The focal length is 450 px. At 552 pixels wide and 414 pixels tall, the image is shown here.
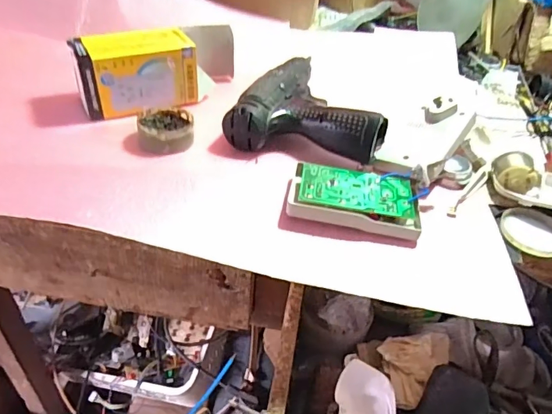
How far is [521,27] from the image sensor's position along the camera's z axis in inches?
23.48

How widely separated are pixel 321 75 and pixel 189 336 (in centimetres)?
54.7

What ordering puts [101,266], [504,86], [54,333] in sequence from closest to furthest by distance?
[101,266] → [504,86] → [54,333]

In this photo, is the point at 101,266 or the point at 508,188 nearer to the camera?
the point at 508,188

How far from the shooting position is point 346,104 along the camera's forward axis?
1.700 feet

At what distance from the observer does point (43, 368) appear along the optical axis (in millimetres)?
832

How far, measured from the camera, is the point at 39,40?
0.567 metres

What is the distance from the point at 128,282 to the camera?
50.7 cm

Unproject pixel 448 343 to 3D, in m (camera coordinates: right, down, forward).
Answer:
(0.177, 0.141, 0.461)

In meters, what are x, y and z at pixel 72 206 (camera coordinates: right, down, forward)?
(-0.165, -0.001, 0.364)

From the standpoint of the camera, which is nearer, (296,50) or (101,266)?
(101,266)

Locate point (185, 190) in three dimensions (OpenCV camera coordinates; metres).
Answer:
(-0.080, -0.015, 0.398)

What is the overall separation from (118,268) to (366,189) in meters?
0.284

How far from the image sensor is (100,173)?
0.405m

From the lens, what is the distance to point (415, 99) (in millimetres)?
509

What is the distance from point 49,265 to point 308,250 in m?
0.314

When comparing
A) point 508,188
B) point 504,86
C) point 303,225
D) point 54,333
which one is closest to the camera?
point 303,225

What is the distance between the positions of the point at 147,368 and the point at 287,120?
585mm

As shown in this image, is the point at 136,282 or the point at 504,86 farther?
the point at 504,86

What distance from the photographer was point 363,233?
0.380 meters

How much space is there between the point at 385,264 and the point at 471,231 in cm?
9.2

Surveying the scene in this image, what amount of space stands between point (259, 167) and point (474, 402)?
283mm

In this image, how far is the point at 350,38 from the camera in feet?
1.989
